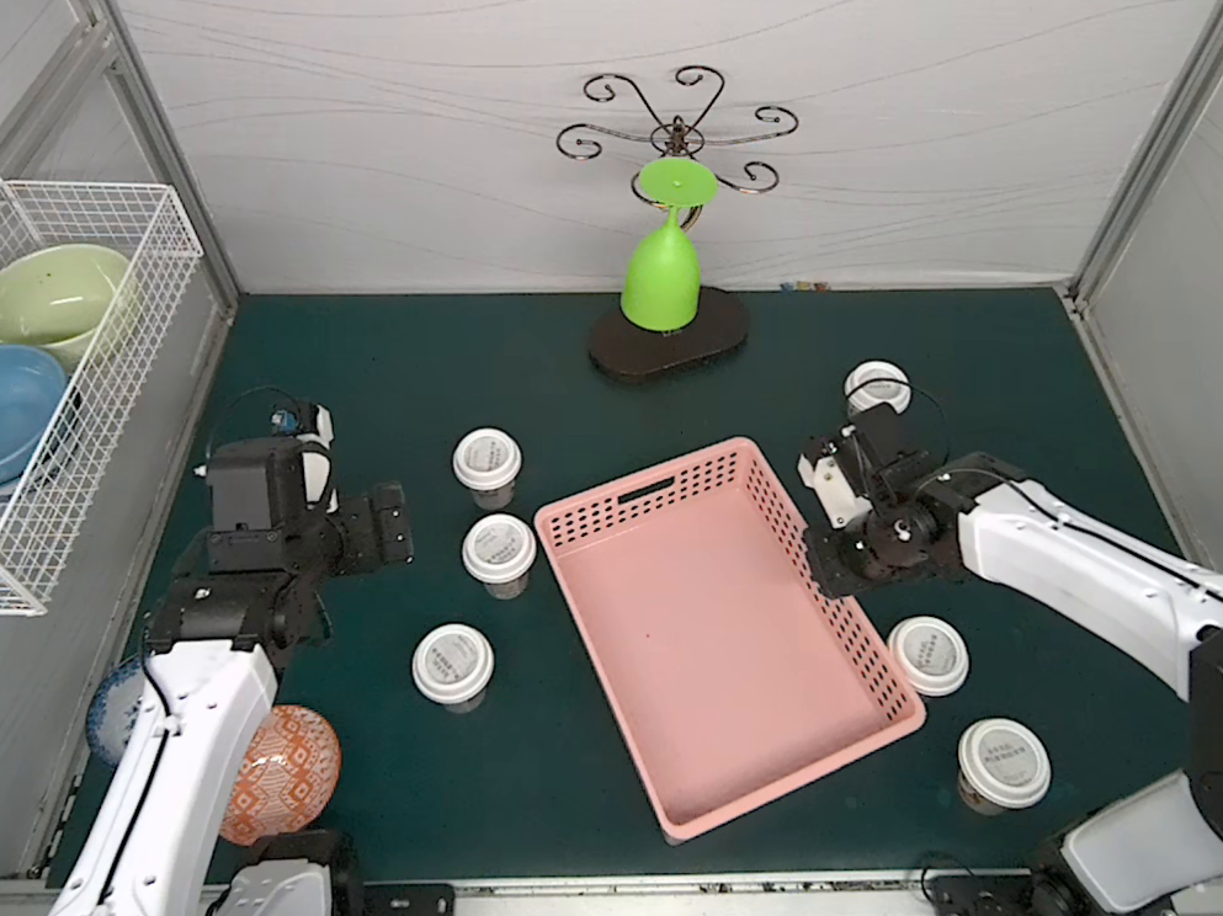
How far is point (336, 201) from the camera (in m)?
1.150
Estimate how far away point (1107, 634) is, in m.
0.539
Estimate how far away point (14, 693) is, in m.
0.826
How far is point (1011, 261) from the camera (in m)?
1.259
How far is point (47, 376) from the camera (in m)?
0.647
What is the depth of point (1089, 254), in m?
1.233
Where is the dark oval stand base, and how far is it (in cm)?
(620, 349), 117.0 cm
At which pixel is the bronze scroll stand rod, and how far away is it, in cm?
(687, 145), 94.1 cm
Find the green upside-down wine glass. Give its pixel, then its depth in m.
(660, 273), 0.924 m
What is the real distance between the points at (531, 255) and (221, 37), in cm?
45.4
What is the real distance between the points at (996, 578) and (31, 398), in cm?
69.6
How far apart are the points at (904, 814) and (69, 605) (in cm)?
71.0
